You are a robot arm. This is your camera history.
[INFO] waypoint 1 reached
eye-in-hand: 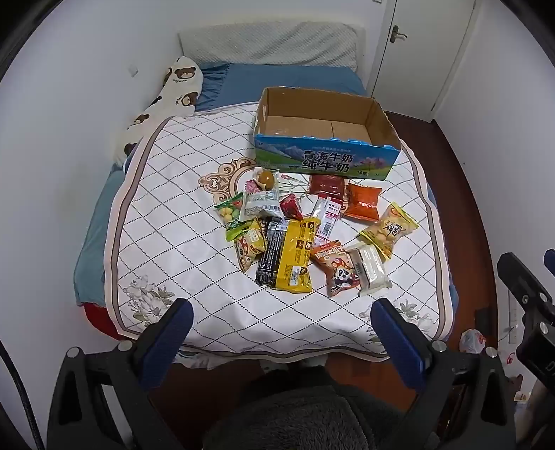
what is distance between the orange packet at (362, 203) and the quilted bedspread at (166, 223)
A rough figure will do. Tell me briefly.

Just about 39cm.

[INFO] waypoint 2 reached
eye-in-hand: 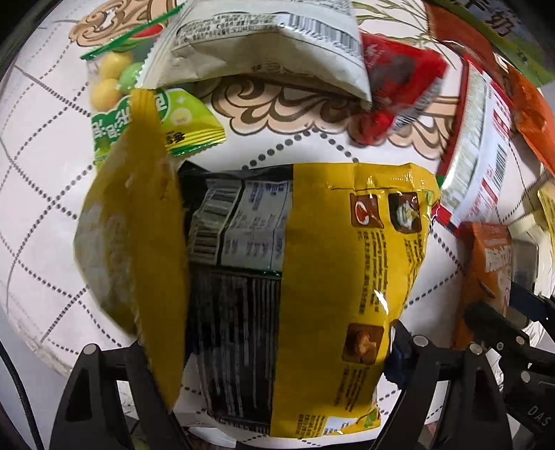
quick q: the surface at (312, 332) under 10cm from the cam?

Yes.

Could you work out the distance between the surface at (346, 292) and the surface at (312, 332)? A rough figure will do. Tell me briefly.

That's roughly 2cm.

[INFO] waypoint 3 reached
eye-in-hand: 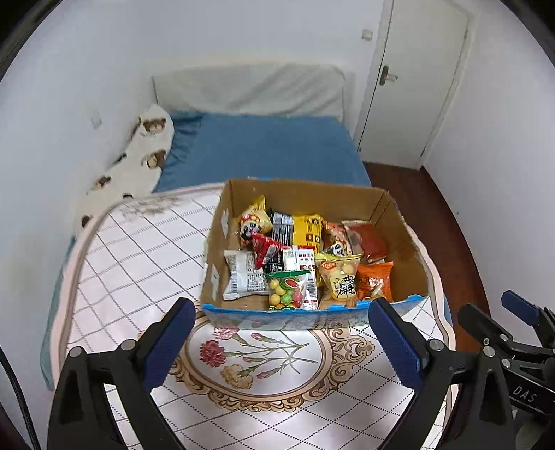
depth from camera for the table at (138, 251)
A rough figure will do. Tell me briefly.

36cm.

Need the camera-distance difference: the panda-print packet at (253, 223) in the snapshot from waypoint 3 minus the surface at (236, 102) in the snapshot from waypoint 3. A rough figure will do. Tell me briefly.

Looks like -102cm.

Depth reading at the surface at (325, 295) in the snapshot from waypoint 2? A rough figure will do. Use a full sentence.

The camera is 8cm from the surface at (325, 295) in the snapshot from waypoint 2.

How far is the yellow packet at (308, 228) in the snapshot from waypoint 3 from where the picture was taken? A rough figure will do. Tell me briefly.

Looks like 41cm.

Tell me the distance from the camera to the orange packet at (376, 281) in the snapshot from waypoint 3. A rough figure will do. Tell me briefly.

It's roughly 34cm from the lens.

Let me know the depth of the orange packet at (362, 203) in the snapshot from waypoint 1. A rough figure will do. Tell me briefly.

Estimated at 42cm.

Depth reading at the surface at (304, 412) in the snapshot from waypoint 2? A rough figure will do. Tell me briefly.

It's about 7cm away.

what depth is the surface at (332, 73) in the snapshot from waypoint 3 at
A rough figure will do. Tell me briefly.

125cm from the camera.

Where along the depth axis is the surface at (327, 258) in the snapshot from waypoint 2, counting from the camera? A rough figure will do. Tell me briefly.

It's about 8cm away.

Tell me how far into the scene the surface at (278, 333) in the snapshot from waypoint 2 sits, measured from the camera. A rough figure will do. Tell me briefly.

Around 8cm.

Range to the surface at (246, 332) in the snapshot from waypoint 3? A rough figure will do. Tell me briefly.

It's 32cm away.

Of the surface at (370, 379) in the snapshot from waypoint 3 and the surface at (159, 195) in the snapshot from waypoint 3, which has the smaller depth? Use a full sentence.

The nearer one is the surface at (370, 379) in the snapshot from waypoint 3.

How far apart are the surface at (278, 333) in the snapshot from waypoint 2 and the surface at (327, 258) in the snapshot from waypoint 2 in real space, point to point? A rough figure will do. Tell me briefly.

4cm

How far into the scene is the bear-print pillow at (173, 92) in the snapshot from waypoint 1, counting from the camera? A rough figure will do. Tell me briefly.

Approximately 116cm.

